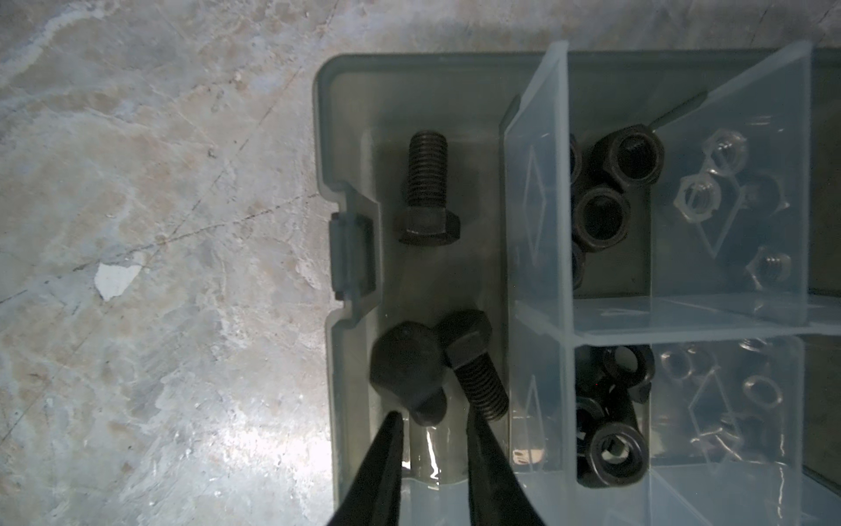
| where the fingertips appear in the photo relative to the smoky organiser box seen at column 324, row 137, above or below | Below |
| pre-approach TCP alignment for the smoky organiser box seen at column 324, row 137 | Left: 3.1 cm, up: 7.9 cm |
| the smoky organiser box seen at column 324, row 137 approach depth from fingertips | 3.2 cm |
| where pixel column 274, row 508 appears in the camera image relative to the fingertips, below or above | Below |
